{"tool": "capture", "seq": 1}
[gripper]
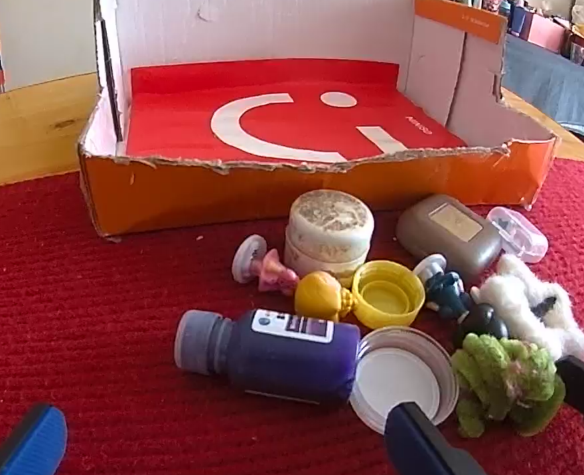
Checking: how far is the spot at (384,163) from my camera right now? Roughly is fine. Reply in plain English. Estimated at 18 cm.
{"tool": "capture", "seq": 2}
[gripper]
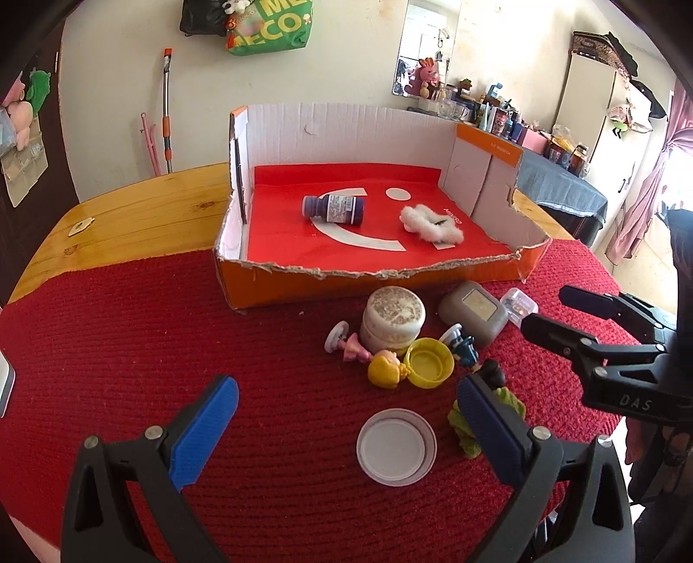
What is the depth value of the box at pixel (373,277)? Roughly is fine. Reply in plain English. 15 cm from the camera.
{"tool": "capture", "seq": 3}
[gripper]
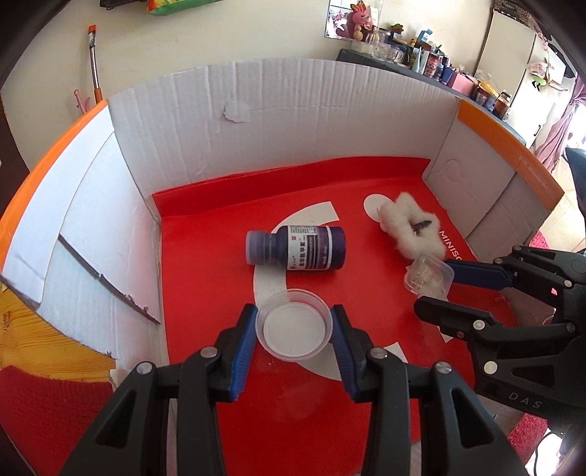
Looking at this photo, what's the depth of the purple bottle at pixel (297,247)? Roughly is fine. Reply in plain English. That's 12 cm.
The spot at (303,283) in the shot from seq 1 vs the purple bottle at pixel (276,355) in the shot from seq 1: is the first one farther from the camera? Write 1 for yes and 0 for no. 1
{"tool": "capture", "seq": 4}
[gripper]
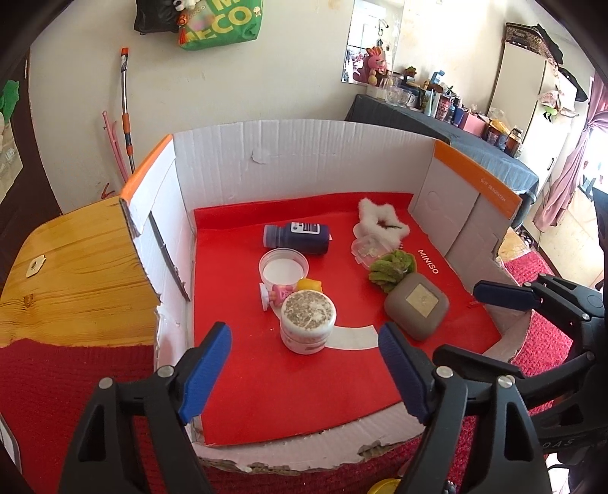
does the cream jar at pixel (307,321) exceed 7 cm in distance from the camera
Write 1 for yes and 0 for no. 1
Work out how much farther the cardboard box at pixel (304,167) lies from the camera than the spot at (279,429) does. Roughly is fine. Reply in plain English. Around 10 cm deeper.
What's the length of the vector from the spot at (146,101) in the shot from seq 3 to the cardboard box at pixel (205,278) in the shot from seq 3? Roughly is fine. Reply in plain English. I'd say 12 cm.
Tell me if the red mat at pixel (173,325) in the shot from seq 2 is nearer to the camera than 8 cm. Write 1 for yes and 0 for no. 0
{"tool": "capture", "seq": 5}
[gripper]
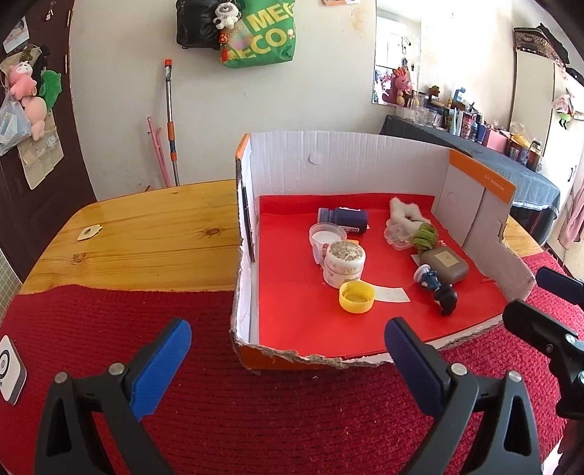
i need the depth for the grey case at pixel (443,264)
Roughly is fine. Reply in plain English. Roughly 20 cm.
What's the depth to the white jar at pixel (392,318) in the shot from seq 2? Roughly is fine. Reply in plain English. It's roughly 14 cm from the lens.
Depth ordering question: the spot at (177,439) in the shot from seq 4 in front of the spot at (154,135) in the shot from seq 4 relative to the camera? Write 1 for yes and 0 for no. 1
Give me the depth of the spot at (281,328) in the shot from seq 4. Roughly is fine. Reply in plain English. It's 15 cm away.
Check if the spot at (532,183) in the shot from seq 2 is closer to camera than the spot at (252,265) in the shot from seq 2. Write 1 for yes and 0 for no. 0
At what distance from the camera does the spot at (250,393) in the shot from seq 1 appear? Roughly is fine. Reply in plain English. Depth: 13 cm.
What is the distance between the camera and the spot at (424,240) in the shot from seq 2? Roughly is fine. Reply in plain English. Looks like 25 cm.
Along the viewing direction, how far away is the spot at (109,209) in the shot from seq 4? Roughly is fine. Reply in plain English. The spot at (109,209) in the shot from seq 4 sits about 26 cm away.
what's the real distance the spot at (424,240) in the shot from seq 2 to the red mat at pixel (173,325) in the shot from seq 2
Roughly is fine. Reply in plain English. Best guess: 23 cm.
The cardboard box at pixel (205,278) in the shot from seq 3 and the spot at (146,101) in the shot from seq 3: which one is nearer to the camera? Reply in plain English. The spot at (146,101) in the shot from seq 3.
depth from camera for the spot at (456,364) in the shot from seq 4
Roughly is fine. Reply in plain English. Looks like 10 cm.
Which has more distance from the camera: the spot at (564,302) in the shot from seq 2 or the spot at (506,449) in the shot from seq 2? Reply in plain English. The more distant is the spot at (564,302) in the shot from seq 2.
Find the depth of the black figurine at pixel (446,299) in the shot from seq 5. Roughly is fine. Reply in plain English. I'd say 17 cm.
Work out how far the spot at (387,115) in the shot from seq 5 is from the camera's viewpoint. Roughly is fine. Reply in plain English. Somewhere near 115 cm.
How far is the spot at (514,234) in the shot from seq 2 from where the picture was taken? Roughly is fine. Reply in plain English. It's roughly 24 cm from the lens.
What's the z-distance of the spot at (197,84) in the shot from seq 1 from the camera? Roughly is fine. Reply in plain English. Approximately 34 cm.
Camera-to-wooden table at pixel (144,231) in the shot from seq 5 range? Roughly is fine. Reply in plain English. 29 cm, roughly.
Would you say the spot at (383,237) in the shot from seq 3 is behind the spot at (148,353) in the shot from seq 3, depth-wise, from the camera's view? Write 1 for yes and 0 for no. 1
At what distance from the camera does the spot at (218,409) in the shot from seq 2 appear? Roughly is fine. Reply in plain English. 9 cm from the camera.
